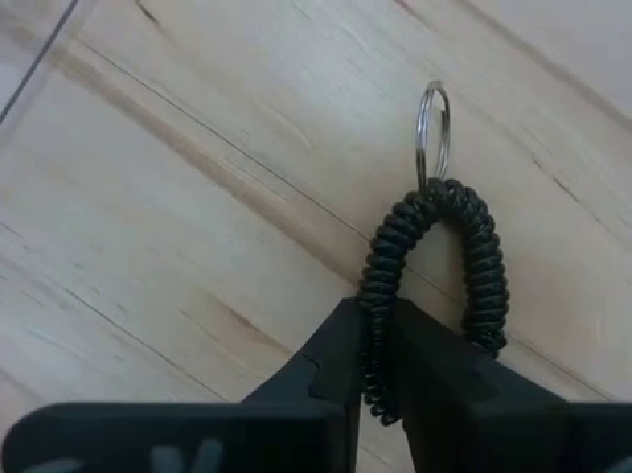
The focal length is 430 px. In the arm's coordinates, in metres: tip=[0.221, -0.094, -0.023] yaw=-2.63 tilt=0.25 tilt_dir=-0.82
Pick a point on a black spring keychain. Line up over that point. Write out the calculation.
Black spring keychain: at (440, 251)
Where the gripper would land: (376, 314)
Error right in the image ≈ 0.014 m
Error up in the image ≈ 0.017 m
Image right, in the arm's axes = (cos(yaw), sin(yaw)) = (cos(-2.63), sin(-2.63)) = (-0.872, -0.490)
Image up, in the arm's axes = (-sin(yaw), cos(yaw)) = (0.490, -0.872)
Move = error right × image right + error up × image up = 0.014 × (-0.872, -0.490) + 0.017 × (0.490, -0.872) = (-0.004, -0.022) m
Target = tip + move = (0.221, -0.094) + (-0.004, -0.022) = (0.217, -0.116) m
Distance to move = √((-0.004)² + (-0.022)²) = 0.022 m
Lined up before the move (within 0.02 m)? 0.022 ≥ 0.02, so no
